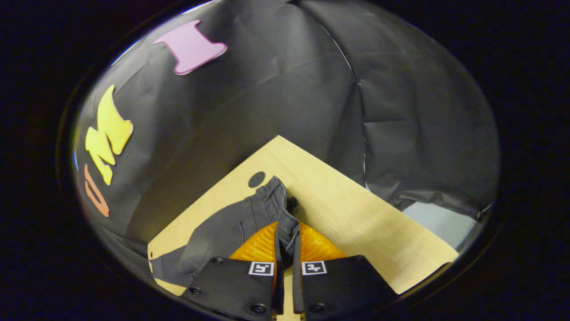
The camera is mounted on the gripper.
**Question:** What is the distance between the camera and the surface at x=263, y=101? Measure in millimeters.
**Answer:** 350 millimeters

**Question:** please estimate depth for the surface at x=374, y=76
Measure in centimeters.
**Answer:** 40.7 centimeters

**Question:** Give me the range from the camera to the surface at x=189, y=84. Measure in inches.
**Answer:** 9.6 inches

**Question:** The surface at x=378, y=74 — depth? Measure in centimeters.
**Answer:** 38.3 centimeters

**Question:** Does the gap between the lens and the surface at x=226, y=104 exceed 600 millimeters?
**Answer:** no

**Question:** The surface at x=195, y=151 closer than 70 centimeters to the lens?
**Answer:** yes

